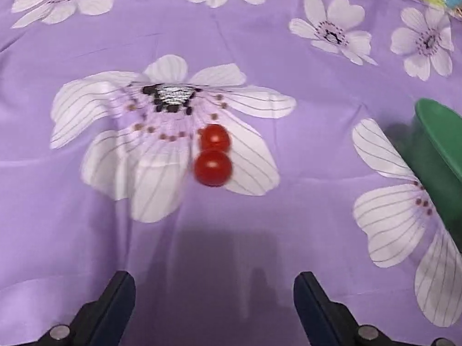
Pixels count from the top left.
Planning a pinch grasp: is the red cherry tomato at <213, 168> narrower than the 0.016 m finger gap? Yes or no?

no

Can you tell how far the purple flowered cloth is from the camera?

roughly 0.184 m

